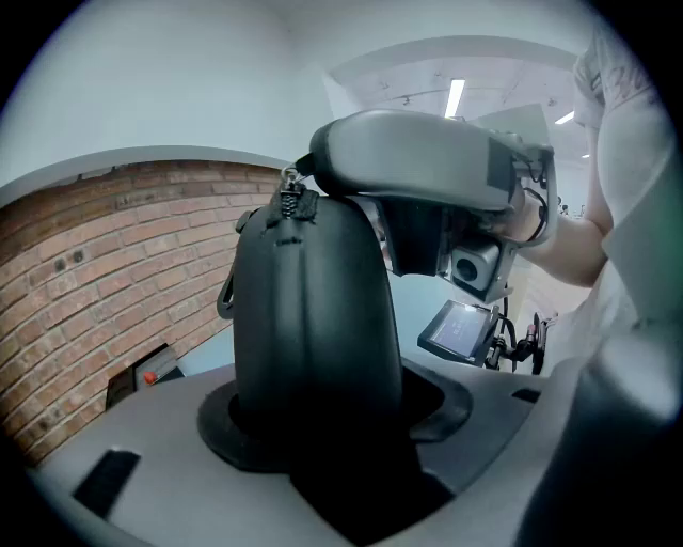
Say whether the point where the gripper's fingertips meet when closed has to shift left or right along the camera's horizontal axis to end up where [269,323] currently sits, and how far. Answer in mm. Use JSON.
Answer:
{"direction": "left", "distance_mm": 40}

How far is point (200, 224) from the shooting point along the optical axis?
0.496m

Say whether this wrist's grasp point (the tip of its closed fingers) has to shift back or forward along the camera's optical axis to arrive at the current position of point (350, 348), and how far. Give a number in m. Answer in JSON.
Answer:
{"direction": "back", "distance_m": 0.040}

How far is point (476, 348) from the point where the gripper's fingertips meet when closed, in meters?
0.173

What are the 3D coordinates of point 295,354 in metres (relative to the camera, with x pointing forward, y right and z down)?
(0.066, -0.020, 0.036)

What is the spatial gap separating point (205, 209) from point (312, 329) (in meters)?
0.742

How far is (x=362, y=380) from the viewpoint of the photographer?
68mm

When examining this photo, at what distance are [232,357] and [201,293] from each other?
0.925 feet

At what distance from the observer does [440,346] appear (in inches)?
6.84

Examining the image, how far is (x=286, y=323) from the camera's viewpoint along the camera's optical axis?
6.8 centimetres

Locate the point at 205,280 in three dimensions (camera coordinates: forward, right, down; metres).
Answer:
(0.519, -0.525, 0.031)

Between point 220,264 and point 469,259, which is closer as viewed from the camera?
point 469,259

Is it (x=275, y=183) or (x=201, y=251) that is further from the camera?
(x=275, y=183)

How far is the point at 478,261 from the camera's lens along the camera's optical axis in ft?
0.290

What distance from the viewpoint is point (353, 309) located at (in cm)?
7.4

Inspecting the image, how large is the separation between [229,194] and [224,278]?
0.375 m

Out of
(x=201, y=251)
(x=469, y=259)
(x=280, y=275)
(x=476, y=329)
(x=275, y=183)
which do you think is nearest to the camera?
(x=280, y=275)

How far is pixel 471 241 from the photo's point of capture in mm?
98

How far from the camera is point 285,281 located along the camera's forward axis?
0.070 m

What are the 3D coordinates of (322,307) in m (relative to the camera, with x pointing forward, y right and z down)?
(0.071, -0.008, 0.016)

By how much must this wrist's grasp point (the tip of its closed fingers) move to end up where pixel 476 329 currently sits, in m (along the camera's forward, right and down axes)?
(0.072, 0.185, 0.028)

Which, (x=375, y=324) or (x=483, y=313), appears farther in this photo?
(x=483, y=313)

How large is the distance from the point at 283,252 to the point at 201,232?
68.6cm

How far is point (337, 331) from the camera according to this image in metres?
0.070

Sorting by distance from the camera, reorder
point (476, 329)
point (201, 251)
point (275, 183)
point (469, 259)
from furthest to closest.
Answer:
point (275, 183) → point (201, 251) → point (476, 329) → point (469, 259)

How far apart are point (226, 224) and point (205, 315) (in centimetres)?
38.8

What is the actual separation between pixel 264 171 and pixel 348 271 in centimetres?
98.3
